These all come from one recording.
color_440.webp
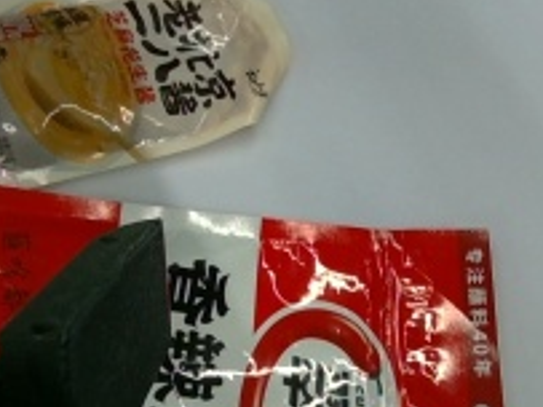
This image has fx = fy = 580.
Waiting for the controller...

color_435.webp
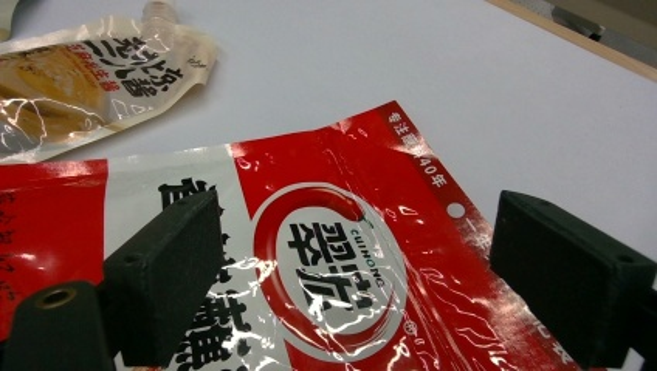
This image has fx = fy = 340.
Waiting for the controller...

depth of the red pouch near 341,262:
14.7 cm
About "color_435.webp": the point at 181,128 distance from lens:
18.4 cm
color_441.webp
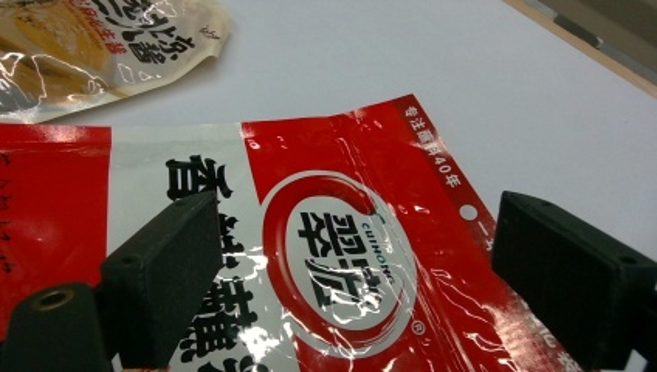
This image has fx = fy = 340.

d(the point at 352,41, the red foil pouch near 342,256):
16.6 cm
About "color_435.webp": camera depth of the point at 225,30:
24.7 cm
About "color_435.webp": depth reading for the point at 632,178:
22.0 cm
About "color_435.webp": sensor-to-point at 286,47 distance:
24.6 cm
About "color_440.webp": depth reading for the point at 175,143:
25.6 cm
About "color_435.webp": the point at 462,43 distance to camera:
28.9 cm
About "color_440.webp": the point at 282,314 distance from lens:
23.8 cm
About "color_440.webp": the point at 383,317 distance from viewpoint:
24.1 cm
